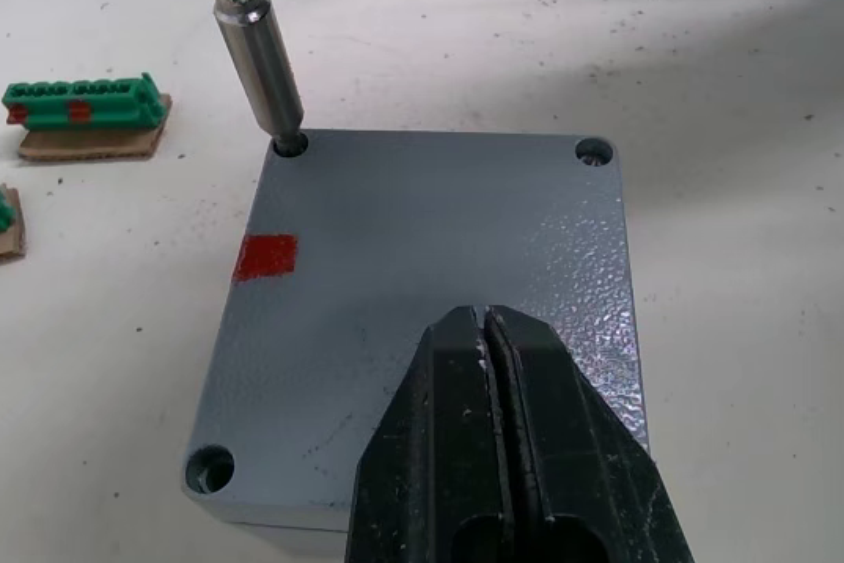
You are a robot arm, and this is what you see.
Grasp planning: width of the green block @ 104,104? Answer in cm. 1.5
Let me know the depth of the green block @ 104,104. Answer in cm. 19.6
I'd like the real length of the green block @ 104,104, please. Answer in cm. 4.9
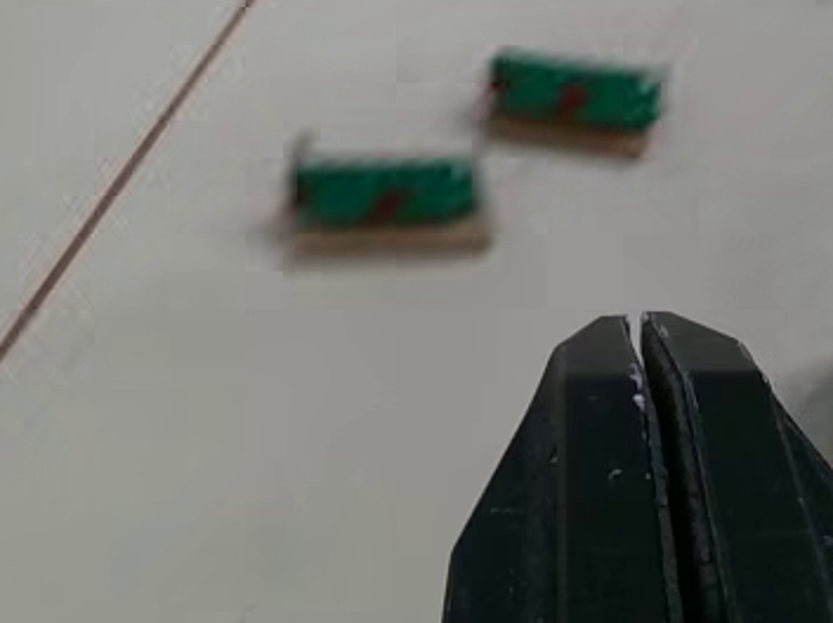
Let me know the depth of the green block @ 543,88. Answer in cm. 24.7
